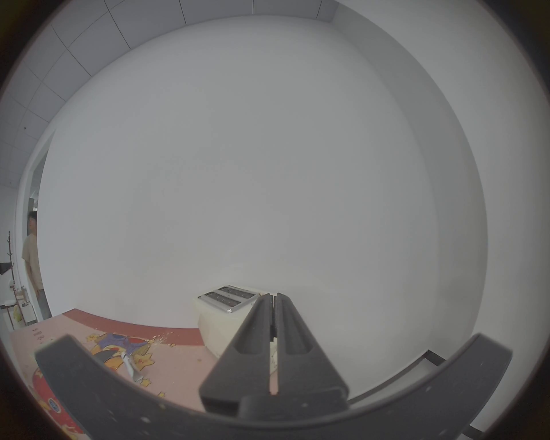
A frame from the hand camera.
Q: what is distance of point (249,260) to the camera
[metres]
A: 0.471 m
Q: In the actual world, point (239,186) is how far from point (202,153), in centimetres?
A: 18.2 cm
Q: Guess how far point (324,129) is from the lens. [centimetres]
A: 44.2 cm
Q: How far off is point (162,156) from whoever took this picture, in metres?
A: 0.451 m
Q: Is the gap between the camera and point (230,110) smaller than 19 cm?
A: nope
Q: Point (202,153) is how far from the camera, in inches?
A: 18.0 in
